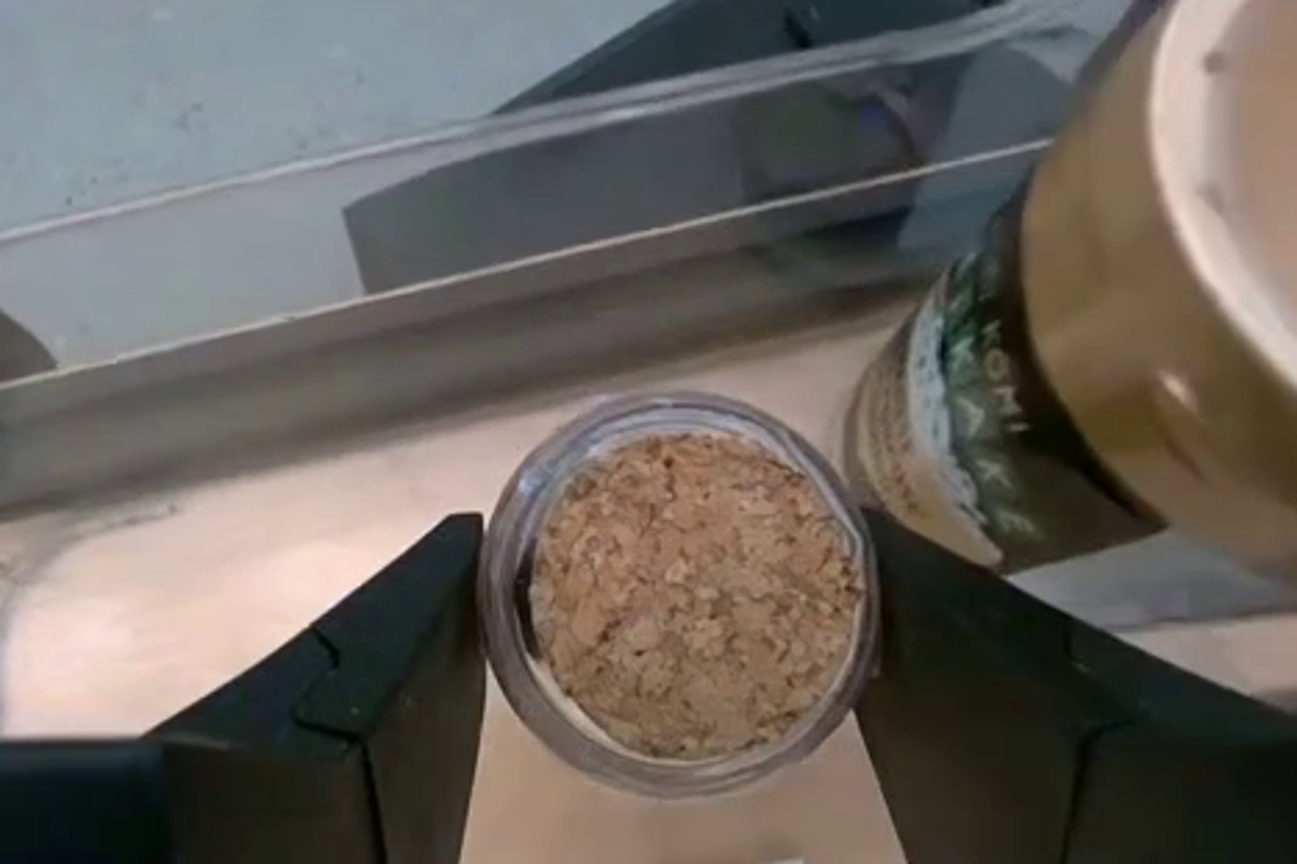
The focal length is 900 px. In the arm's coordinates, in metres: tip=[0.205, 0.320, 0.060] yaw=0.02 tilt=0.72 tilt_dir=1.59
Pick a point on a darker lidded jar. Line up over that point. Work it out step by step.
Darker lidded jar: at (1190, 265)
Going straight down, the gripper lands at: (651, 540)
Error right in the picture ~ 0.036 m
Error up in the picture ~ 0.010 m
Picture right, in the arm's axes = (cos(yaw), sin(yaw)) = (cos(0.02), sin(0.02)) = (1.000, 0.020)
Picture up, in the arm's axes = (-sin(yaw), cos(yaw)) = (-0.020, 1.000)
Move = error right * picture right + error up * picture up = 0.036 * (1.000, 0.020) + 0.010 * (-0.020, 1.000) = (0.036, 0.011) m
Target = tip + move = (0.205, 0.320) + (0.036, 0.011) = (0.241, 0.331) m
Distance to move = sqrt(0.036**2 + 0.011**2) = 0.038 m
Lined up to begin with (within 0.02 m)? 0.038 >= 0.02, so no
